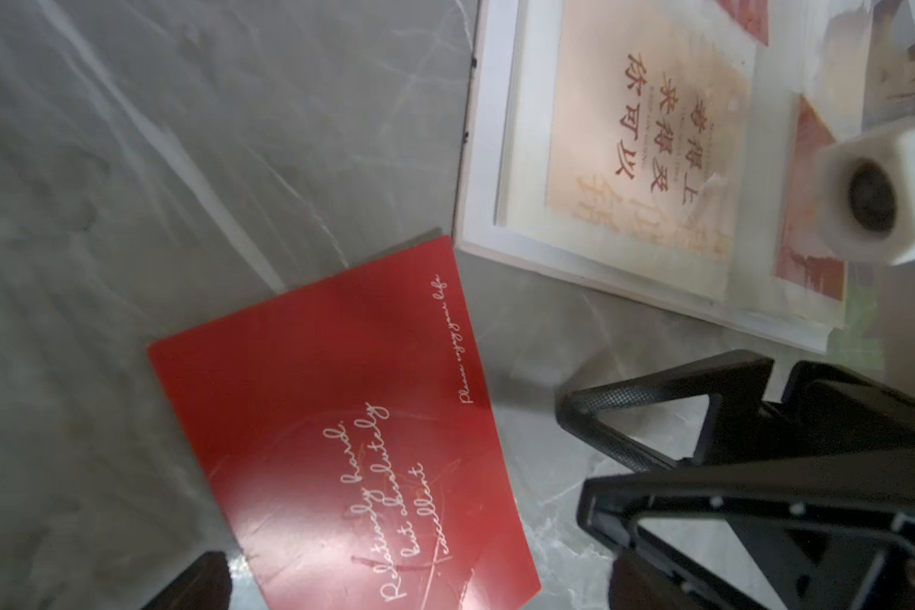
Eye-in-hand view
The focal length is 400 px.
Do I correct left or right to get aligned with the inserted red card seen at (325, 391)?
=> Left
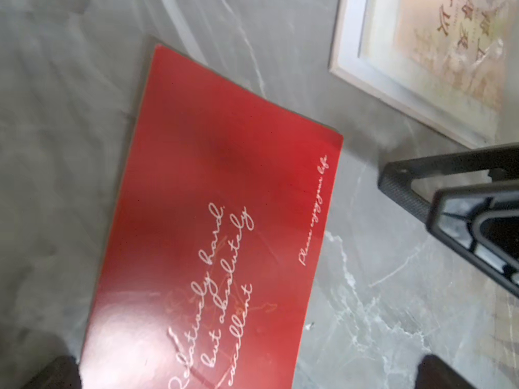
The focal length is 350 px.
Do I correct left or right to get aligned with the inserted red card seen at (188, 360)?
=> Left
